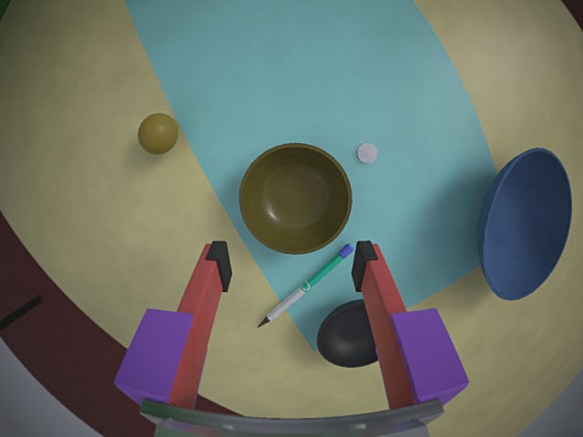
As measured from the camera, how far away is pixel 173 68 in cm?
19.1

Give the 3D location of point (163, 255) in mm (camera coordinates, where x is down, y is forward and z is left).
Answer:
(38, 234, 131)

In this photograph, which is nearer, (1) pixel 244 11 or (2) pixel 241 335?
(1) pixel 244 11

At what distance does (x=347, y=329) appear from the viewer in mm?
240

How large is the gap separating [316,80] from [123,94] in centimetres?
19.3

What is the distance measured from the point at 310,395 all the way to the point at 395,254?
21.6cm

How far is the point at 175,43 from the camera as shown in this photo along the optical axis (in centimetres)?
18.4

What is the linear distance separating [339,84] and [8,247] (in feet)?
9.422

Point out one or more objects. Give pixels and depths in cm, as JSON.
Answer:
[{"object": "pencil", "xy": [309, 284], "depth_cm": 22.5}, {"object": "bowl", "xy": [295, 198], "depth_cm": 21.1}, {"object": "ball", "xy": [158, 133], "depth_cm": 17.3}, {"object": "coin", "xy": [366, 153], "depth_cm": 20.2}]

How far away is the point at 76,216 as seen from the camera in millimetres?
230

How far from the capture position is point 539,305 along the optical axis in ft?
0.772

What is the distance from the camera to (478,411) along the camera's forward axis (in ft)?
0.963

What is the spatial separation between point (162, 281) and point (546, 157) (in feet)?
1.368

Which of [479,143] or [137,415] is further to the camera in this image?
[137,415]

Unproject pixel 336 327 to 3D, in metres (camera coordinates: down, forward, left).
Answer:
(0.111, 0.239, -0.046)

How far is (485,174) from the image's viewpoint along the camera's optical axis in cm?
20.1

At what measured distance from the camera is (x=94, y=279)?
0.816ft

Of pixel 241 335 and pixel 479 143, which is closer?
pixel 479 143
